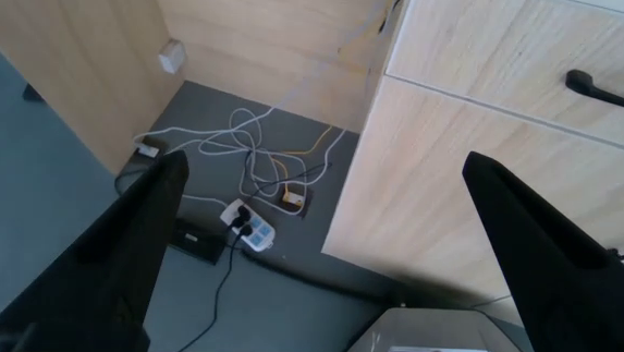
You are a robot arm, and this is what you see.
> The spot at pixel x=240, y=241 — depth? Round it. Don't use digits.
One hundred one centimetres
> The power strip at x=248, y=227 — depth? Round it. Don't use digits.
One hundred one centimetres
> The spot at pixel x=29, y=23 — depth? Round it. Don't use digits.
Seventy centimetres
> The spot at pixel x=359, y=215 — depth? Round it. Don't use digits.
Seventy-one centimetres
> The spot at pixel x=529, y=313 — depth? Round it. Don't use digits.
Nine centimetres
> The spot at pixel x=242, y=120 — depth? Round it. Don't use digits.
One hundred eighteen centimetres
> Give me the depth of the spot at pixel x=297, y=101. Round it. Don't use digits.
One hundred fifteen centimetres
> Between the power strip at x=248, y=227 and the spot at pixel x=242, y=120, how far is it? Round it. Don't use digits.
Thirty-seven centimetres
